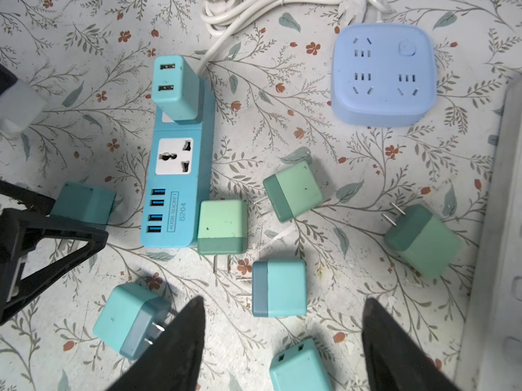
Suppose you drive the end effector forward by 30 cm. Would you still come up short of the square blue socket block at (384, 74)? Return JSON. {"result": false}
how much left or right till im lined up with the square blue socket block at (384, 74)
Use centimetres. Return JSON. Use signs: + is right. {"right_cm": 10.1}
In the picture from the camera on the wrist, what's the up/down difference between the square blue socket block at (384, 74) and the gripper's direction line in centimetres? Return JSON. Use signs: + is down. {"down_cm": -6.3}
